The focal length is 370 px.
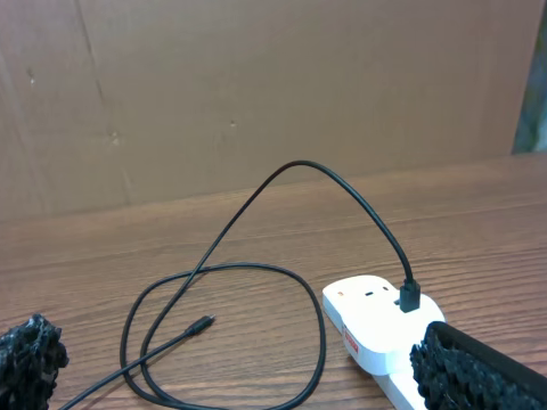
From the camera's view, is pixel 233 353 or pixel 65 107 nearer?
pixel 233 353

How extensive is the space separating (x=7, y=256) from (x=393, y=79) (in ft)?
2.085

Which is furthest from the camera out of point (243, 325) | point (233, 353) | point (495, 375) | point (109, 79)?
point (109, 79)

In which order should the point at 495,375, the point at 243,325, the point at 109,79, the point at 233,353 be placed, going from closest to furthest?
the point at 495,375
the point at 233,353
the point at 243,325
the point at 109,79

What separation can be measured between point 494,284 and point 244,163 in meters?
0.386

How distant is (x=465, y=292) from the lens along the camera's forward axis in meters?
0.364

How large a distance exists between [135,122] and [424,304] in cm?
48.5

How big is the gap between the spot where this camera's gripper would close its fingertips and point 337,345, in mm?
247

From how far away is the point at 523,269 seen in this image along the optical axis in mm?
386

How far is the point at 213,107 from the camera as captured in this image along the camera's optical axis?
57.3cm

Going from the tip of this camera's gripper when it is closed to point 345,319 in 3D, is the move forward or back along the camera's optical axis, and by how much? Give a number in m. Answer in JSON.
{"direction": "forward", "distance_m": 0.190}

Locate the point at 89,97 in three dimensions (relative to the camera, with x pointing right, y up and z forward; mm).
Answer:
(-284, 166, 546)

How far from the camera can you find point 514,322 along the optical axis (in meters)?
0.325

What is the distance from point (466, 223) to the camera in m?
0.471

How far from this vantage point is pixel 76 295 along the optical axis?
40.6 cm

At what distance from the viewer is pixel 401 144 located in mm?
632

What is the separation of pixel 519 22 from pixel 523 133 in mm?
178

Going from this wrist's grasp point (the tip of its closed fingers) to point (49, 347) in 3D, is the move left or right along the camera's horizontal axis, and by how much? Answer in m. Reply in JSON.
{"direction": "left", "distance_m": 0.046}

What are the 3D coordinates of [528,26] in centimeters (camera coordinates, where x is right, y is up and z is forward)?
(37.5, 26.4, 57.4)

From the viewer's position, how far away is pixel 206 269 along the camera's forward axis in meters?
0.431

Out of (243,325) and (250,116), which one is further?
(250,116)

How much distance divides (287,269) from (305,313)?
0.243 ft

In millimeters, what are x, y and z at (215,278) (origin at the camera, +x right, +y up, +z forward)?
(-66, -83, 416)

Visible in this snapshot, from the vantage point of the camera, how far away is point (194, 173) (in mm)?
614

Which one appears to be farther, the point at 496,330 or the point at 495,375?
the point at 496,330

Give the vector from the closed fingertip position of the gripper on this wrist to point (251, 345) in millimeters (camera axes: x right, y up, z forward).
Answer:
(-12, -90, 231)

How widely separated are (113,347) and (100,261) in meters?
0.168
